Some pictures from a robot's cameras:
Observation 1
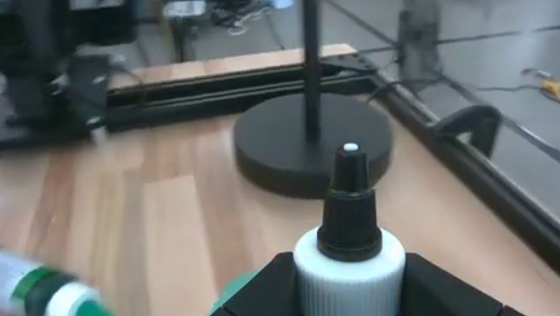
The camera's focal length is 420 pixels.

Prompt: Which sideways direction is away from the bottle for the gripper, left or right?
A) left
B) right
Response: B) right

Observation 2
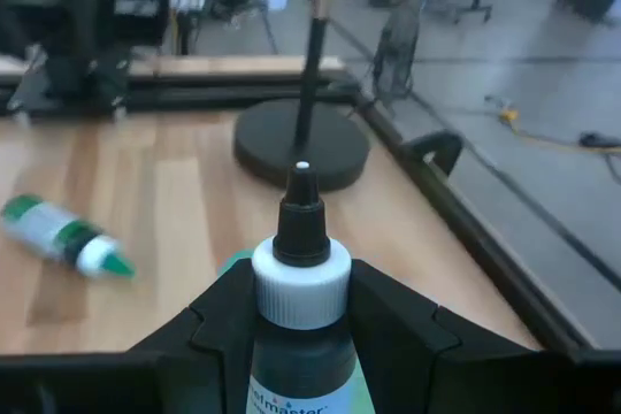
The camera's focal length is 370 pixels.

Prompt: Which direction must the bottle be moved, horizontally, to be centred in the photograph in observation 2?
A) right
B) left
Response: A) right

